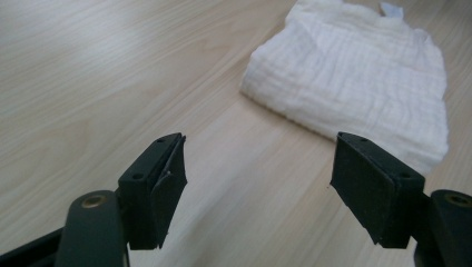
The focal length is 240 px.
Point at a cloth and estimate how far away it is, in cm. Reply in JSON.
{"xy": [346, 72], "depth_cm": 19.6}
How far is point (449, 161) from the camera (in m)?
0.184
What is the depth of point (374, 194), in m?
0.076
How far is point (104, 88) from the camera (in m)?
0.190
